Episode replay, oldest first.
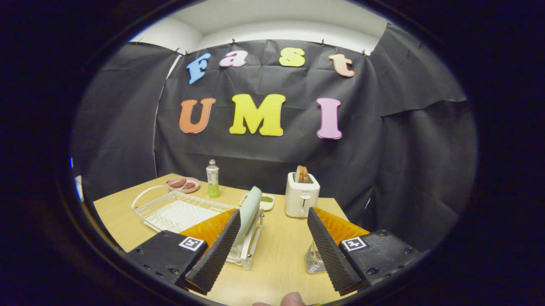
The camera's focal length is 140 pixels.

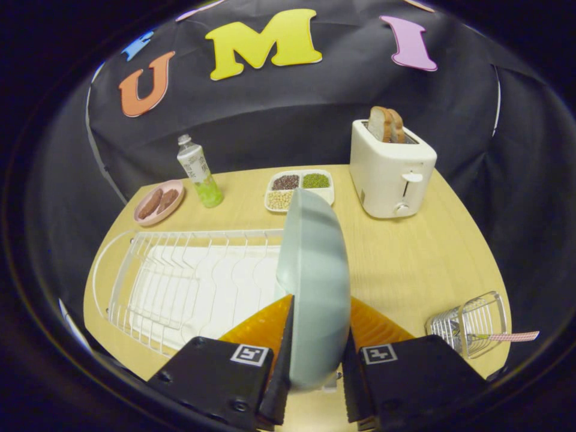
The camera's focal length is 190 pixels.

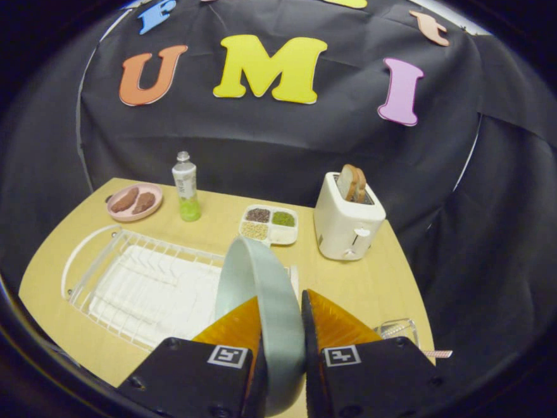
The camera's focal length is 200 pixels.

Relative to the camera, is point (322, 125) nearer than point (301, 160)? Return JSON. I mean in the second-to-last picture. {"value": true}
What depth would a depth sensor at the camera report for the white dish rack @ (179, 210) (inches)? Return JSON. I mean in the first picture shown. {"value_in": 14.8}
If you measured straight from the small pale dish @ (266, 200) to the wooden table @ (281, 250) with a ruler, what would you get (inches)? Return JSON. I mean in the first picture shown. {"value_in": 13.4}
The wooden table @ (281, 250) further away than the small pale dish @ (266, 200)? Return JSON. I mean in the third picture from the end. {"value": false}
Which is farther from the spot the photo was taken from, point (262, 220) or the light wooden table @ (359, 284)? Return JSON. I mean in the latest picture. {"value": "point (262, 220)"}
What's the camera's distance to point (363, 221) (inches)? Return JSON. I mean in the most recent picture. {"value_in": 16.0}
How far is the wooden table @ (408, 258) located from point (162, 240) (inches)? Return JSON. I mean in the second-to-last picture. {"value_in": 20.7}
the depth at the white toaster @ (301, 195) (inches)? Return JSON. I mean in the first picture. {"value_in": 18.6}
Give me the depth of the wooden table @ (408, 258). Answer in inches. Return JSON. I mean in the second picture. {"value_in": 10.9}
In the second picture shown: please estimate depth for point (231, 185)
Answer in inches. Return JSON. {"value_in": 22.0}
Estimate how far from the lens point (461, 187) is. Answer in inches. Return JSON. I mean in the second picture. {"value_in": 23.2}
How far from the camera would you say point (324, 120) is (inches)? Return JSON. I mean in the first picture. {"value_in": 29.5}
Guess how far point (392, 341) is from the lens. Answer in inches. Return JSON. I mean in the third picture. {"value_in": 2.3}
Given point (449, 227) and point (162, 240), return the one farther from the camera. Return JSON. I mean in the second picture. {"value": "point (162, 240)"}
